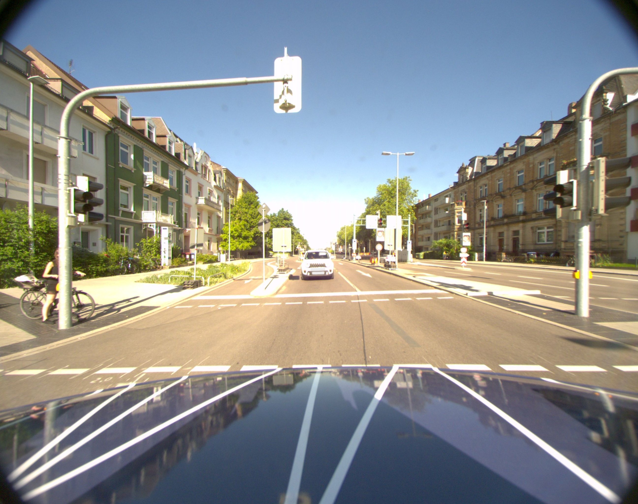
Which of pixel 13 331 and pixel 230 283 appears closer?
pixel 13 331

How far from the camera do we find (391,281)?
38.4 feet

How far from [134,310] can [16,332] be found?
213 cm

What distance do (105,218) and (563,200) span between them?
26.0 m

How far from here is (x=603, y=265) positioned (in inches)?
752

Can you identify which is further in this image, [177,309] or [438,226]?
[438,226]

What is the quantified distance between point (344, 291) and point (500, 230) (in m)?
35.8

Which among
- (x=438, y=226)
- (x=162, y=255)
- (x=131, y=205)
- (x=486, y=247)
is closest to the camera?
(x=162, y=255)

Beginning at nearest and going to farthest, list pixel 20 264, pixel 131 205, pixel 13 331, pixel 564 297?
pixel 13 331
pixel 564 297
pixel 20 264
pixel 131 205

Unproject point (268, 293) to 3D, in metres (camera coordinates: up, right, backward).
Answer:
(-1.54, -2.03, -8.82)

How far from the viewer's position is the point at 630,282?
40.8 ft

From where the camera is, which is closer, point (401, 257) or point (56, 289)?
point (56, 289)

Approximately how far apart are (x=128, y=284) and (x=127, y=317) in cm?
632

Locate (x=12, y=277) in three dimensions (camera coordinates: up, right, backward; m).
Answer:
(-0.91, -12.21, -8.89)

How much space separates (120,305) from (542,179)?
4041 centimetres

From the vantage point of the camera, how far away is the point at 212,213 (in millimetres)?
35850

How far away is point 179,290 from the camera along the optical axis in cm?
973

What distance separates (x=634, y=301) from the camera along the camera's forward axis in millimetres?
7148

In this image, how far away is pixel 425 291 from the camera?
29.0ft

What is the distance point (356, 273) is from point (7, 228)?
17.0 meters

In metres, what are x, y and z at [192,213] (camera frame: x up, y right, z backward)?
(5.49, -17.30, -30.35)

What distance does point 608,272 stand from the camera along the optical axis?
16389 mm

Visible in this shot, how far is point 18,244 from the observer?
902cm
